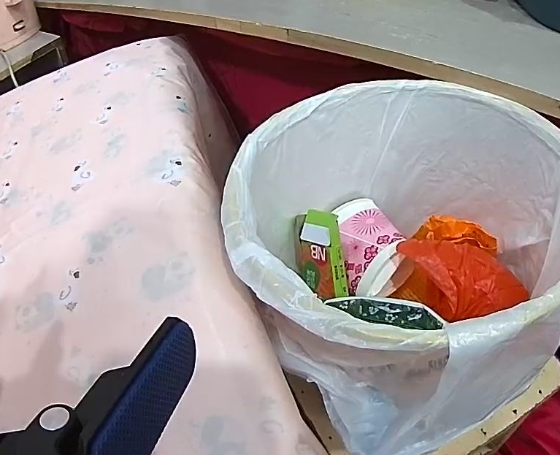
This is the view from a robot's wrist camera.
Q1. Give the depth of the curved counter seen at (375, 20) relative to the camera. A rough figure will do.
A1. 43 cm

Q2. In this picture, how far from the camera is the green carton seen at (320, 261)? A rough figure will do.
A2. 37 cm

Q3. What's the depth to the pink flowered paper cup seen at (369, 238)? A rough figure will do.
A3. 38 cm

